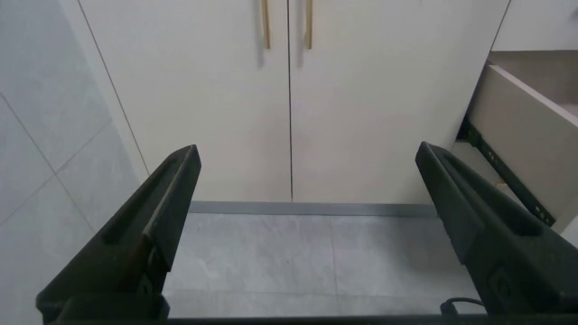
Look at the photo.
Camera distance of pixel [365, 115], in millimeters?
647mm, roughly.
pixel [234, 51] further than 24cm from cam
yes
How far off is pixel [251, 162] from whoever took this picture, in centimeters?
Approximately 74.2cm.
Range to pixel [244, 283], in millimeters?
Roughly 774mm from the viewpoint.
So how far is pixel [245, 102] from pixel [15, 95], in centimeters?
I'd say 37.5cm.
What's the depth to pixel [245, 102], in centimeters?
Maybe 63.7cm.
